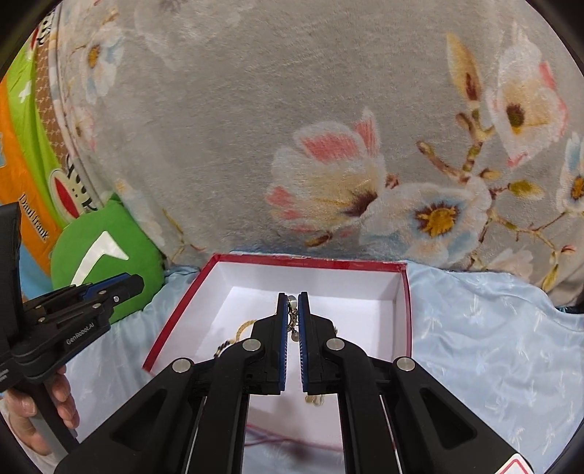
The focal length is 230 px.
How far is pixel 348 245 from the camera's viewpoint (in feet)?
1.230

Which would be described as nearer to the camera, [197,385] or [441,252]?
[197,385]

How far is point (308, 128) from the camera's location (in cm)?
24.2

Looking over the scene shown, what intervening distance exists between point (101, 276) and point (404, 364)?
589 mm

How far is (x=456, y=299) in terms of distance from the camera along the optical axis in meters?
0.291

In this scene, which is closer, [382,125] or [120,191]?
[382,125]

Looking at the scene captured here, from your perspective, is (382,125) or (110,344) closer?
(382,125)

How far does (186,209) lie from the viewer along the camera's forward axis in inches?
15.17

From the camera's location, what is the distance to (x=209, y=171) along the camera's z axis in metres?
0.323

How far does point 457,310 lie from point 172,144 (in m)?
0.524

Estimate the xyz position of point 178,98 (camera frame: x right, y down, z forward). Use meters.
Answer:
(-0.160, -0.205, 0.237)

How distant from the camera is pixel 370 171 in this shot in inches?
10.40

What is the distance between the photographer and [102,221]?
418mm

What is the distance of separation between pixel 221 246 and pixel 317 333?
39.4 centimetres

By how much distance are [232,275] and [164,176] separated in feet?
0.744

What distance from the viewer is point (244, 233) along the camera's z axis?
1.373ft

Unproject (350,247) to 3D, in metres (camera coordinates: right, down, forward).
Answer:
(0.098, 0.004, 0.378)
